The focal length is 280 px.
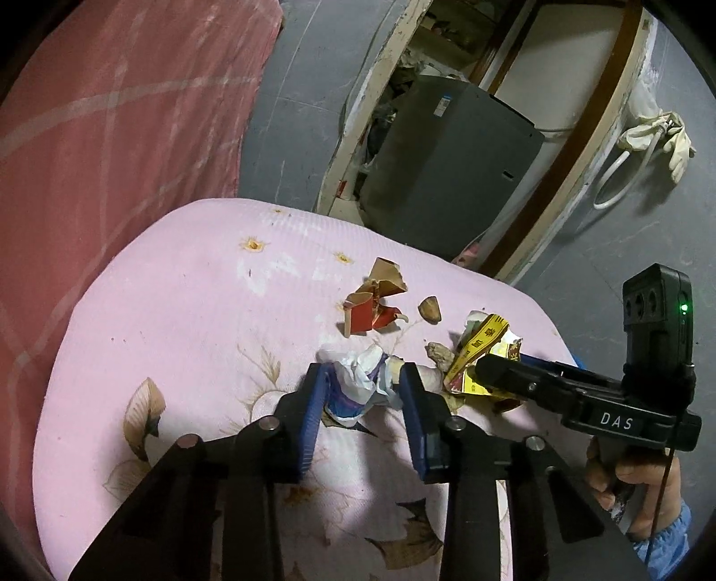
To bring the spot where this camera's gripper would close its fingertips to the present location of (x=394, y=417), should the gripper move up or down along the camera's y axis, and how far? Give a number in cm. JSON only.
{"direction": "down", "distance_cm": 2.4}

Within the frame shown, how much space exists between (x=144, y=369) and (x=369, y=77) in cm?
60.5

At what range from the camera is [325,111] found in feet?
1.530

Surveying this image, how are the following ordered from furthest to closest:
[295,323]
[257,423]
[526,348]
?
1. [526,348]
2. [295,323]
3. [257,423]

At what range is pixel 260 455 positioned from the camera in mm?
63

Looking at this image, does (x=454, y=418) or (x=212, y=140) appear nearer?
(x=454, y=418)

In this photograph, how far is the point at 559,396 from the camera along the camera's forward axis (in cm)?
10.5

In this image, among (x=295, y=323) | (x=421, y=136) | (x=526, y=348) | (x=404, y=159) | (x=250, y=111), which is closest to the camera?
(x=295, y=323)

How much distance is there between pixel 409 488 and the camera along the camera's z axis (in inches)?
3.90

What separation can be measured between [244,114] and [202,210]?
29.5 cm

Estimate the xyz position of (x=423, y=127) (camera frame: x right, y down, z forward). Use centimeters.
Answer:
(26.2, -71.5, 94.1)

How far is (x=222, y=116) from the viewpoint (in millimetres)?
262

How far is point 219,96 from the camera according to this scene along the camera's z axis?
220 mm

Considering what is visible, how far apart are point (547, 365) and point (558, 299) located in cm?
84.8

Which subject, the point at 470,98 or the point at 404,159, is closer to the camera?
the point at 470,98

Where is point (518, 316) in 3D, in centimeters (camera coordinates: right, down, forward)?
(17.6, 1.7, 26.9)

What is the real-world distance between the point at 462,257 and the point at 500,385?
1202 millimetres

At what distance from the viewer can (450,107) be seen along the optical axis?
783mm

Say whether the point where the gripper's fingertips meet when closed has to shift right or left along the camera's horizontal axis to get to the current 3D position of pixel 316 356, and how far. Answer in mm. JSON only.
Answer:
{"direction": "left", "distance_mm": 22}

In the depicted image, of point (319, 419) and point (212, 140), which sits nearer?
point (319, 419)

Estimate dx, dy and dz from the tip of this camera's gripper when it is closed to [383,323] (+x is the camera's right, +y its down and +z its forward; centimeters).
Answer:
(1.5, -2.0, 4.5)

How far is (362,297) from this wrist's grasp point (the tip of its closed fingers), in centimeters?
4.5

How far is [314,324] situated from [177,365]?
0.077 metres

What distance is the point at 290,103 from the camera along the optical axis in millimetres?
438

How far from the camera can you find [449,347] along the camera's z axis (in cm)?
19.3

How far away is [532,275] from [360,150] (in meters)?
1.084

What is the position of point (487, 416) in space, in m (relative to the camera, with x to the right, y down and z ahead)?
(0.082, 0.074, 0.152)
